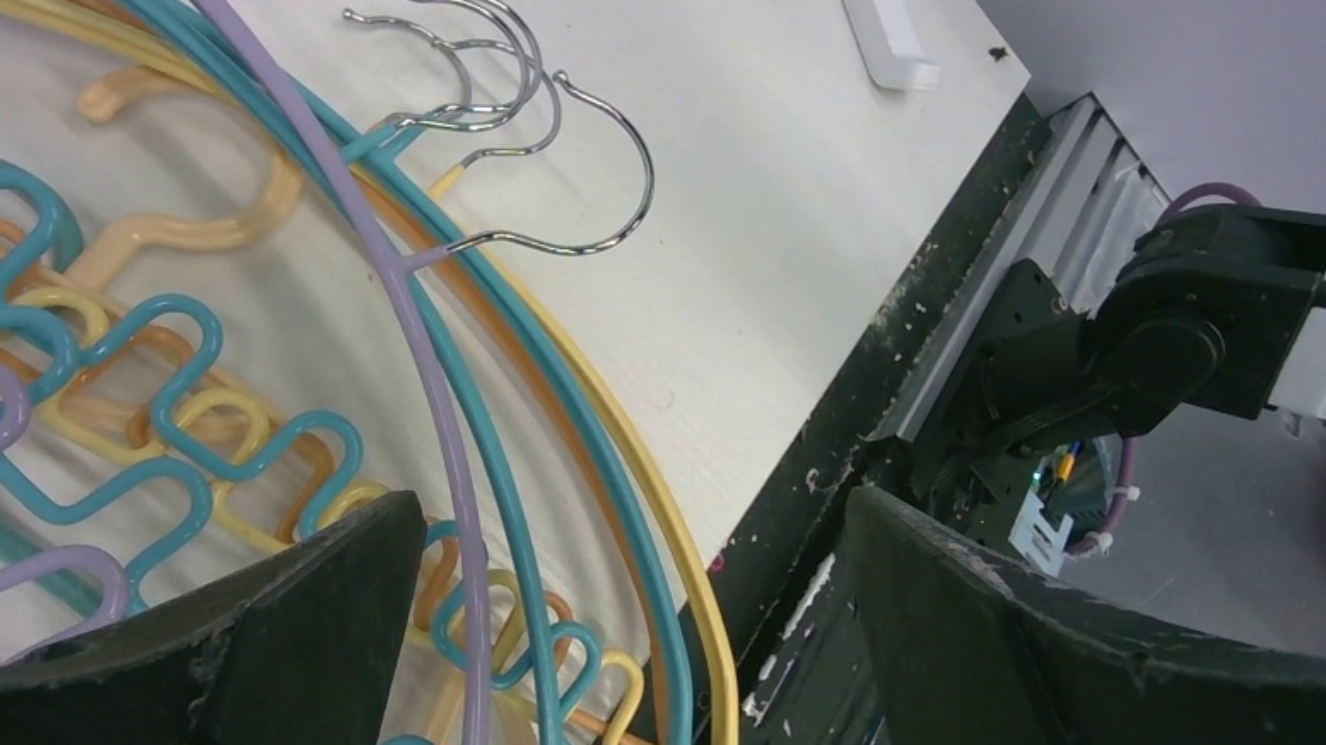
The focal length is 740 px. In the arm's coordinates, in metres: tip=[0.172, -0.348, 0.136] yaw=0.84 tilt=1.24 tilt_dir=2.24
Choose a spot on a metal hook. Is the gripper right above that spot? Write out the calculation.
Metal hook: pixel (586, 98)
Going straight down, the gripper lands at: (510, 553)
Offset right in the picture: about 0.036 m
Offset up in the picture: about 0.207 m
Picture right, in the arm's axes = (cos(yaw), sin(yaw)) = (cos(0.84), sin(0.84)) = (0.667, 0.745)
Picture up, in the arm's axes = (-sin(yaw), cos(yaw)) = (-0.745, 0.667)
Move = offset right * picture right + offset up * picture up = 0.036 * (0.667, 0.745) + 0.207 * (-0.745, 0.667) = (-0.130, 0.165) m
Target = tip + move = (0.172, -0.348) + (-0.130, 0.165) = (0.042, -0.183) m
Distance to move = sqrt((-0.130)^2 + 0.165^2) = 0.210 m
Lined up (within 0.02 m)? 0.210 >= 0.02, so no
